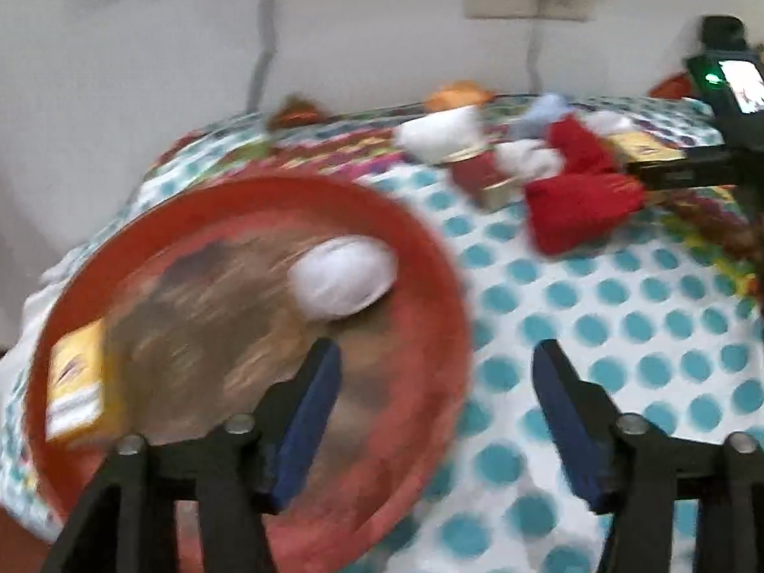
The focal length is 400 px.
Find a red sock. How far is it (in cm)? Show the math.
Location: (573, 209)
Endpoints: (577, 173), (593, 239)
Size in the image = sqrt((593 - 577)**2 + (239 - 173)**2) = 68 px
Physical size ~ 5.0 cm
Depth = focal length * physical size / size in the image = 400 * 5.0 / 68 = 29.4 cm
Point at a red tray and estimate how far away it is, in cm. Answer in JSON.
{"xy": [426, 362], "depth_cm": 22.8}
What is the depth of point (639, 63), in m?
0.509
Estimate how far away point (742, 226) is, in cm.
30.7
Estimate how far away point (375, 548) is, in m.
0.147
